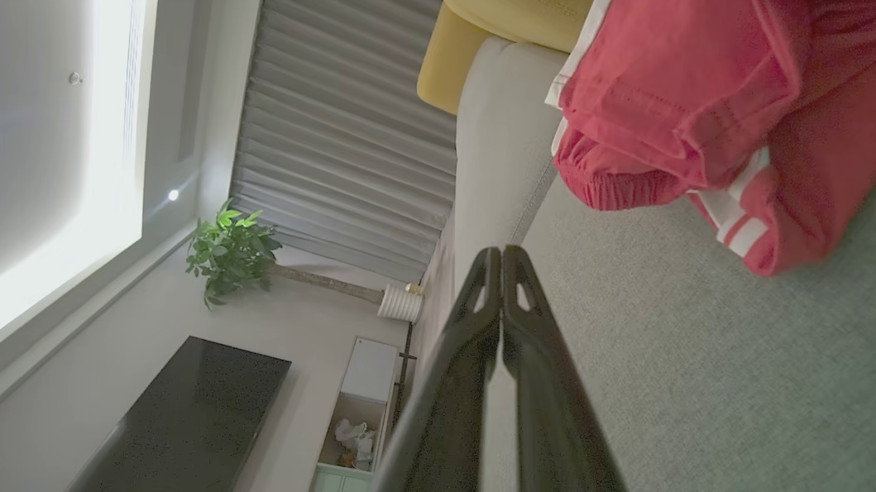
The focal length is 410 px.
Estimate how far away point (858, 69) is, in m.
0.130
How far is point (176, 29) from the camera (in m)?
2.866
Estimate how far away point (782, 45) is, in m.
0.123
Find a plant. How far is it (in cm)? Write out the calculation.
Position in the image: (232, 256)
Opposite edges: (195, 276), (274, 229)
Size in the image = √((274 - 195)² + (276 - 229)²) = 92 px
Real size ≈ 71.7 cm
Depth = focal length · real size / size in the image = 410 · 71.7 / 92 = 319.5 cm
